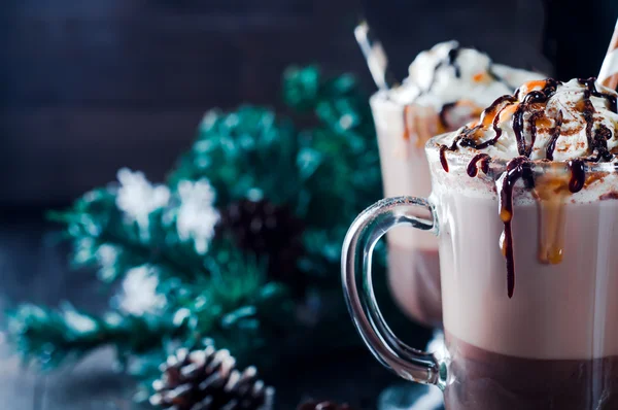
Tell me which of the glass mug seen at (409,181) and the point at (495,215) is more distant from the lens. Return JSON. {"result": "glass mug seen at (409,181)"}
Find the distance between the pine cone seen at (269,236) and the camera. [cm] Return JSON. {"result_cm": 62.6}
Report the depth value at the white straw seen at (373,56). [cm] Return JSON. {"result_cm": 55.6}
